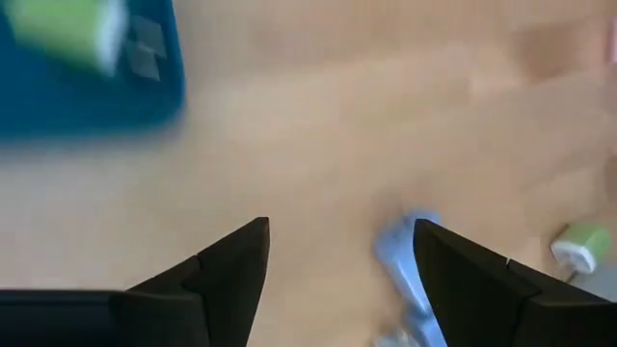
(1) For this image, determine the depth of the point at [271, 64]. No need to be exact. Answer in a sentence.
Solution: From the lens, the point at [271, 64] is about 0.20 metres away.
(2) For this image, determine the depth of the point at [499, 173]. No need to be exact. Answer in a sentence.
Solution: From the lens, the point at [499, 173] is about 0.27 metres away.
(3) For this image, determine the depth of the point at [226, 86]. No need to be exact. Answer in a sentence.
Solution: From the lens, the point at [226, 86] is about 0.19 metres away.
(4) For this image, determine the depth of the point at [89, 287]. No need to be exact. Answer in a sentence.
Solution: From the lens, the point at [89, 287] is about 0.17 metres away.
